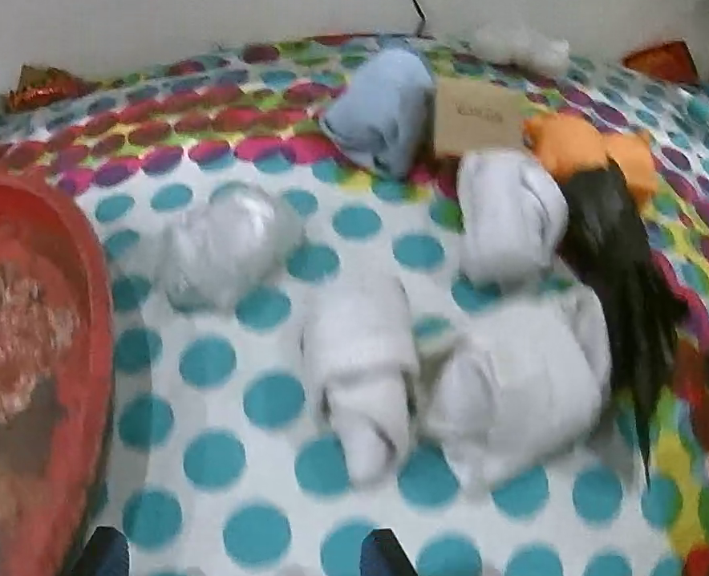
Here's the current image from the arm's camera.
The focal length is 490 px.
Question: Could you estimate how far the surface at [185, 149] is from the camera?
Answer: 287 millimeters.

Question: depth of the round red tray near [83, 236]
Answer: 191 millimeters.

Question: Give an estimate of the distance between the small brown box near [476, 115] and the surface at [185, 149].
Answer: 171 millimeters.

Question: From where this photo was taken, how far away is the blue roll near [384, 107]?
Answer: 242 millimeters.

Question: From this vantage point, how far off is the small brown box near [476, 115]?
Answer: 229 millimeters.

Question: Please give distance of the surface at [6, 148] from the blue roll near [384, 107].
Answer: 285 millimeters.

